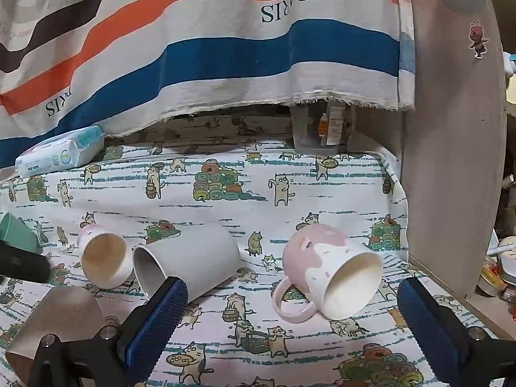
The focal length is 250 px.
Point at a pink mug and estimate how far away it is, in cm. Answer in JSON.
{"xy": [329, 269], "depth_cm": 22.7}
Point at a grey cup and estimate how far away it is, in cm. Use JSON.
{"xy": [190, 261], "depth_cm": 23.8}
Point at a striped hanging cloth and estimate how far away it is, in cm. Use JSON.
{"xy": [169, 30], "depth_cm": 27.1}
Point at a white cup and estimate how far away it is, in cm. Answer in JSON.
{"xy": [103, 252], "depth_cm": 29.1}
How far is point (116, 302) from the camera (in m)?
0.242
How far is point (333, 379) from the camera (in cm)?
17.4
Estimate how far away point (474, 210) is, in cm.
25.5
